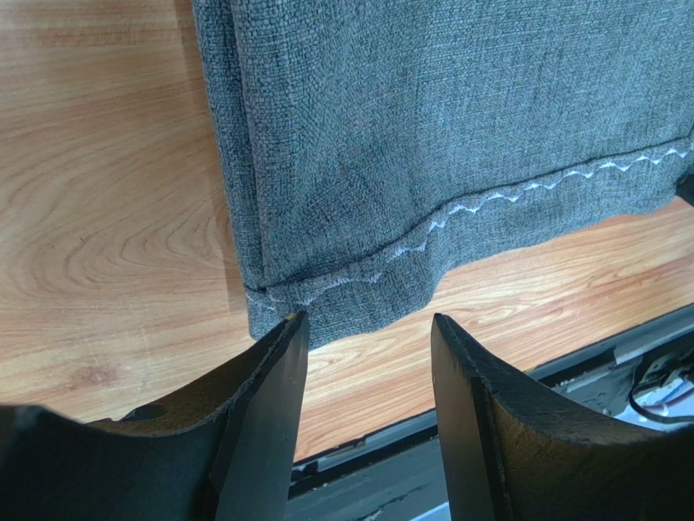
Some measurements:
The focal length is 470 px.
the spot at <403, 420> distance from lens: 12.0 inches
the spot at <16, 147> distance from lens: 4.8 inches
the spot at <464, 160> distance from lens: 7.1 inches
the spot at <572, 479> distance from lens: 1.8 inches
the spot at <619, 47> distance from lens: 7.0 inches
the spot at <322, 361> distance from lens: 8.9 inches
